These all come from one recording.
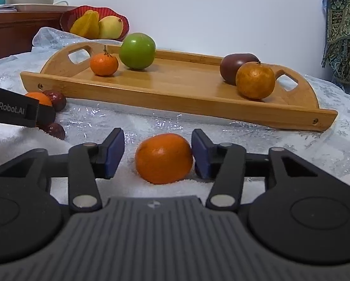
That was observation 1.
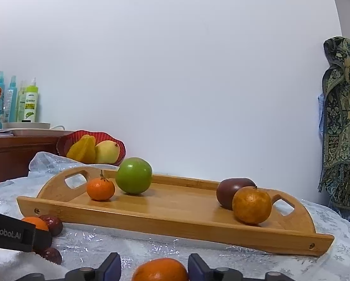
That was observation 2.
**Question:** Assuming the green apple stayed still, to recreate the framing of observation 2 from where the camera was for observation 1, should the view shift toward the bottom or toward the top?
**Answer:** toward the top

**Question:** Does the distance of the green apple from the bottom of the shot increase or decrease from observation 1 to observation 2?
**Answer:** decrease

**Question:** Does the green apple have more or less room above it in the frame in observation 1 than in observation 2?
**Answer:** less

